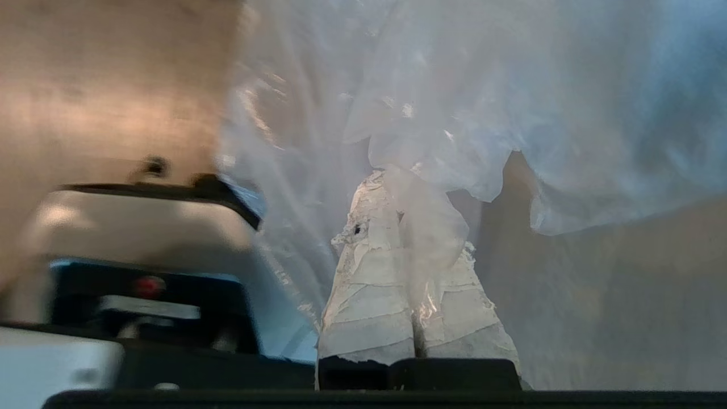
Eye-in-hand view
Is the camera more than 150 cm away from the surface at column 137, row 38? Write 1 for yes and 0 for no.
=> 0
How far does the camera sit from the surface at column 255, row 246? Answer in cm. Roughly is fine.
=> 46 cm
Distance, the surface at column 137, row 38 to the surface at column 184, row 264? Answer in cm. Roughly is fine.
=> 48 cm
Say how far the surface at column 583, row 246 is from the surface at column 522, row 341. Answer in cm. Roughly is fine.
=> 21 cm
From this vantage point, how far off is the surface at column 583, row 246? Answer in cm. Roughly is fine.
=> 67 cm
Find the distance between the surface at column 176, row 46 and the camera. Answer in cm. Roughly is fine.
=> 67 cm
